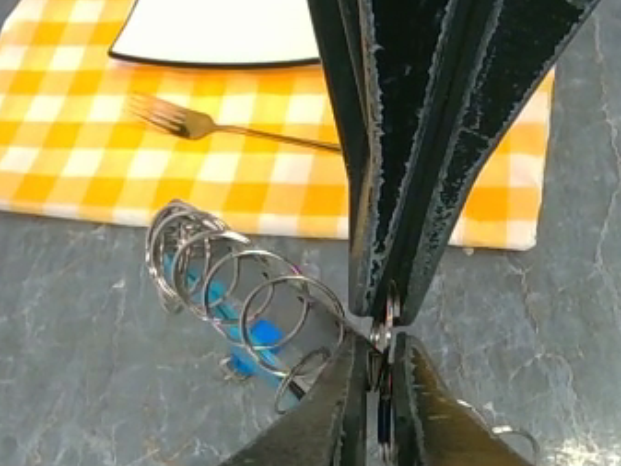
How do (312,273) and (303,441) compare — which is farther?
(312,273)

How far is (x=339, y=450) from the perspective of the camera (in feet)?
0.294

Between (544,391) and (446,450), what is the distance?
312 millimetres

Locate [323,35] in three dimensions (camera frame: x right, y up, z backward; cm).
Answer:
(0.3, 4.3, -16.0)

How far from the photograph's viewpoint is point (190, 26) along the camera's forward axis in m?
0.560

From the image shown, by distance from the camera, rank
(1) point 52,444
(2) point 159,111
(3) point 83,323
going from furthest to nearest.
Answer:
1. (2) point 159,111
2. (3) point 83,323
3. (1) point 52,444

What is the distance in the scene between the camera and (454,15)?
0.350ft

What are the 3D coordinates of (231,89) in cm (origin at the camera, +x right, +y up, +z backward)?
(-5.6, 10.3, -53.4)

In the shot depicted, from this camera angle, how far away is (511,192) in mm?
430

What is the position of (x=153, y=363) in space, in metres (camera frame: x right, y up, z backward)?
(-0.093, -0.079, -0.442)

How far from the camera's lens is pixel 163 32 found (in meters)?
0.561

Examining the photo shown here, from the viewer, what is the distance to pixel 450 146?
0.121 meters

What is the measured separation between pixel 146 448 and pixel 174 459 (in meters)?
0.019

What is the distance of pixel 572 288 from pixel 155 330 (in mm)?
251

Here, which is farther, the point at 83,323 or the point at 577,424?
the point at 83,323

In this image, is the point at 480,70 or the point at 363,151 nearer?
the point at 480,70

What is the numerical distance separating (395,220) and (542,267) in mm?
304

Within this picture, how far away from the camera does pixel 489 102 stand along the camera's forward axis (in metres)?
0.115

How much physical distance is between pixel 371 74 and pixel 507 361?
0.306m

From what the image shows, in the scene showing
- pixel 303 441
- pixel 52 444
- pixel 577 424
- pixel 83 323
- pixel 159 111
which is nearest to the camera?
pixel 303 441

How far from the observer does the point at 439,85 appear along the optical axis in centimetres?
11.5

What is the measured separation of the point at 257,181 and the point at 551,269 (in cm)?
19.9

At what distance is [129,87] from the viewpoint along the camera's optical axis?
1.833ft
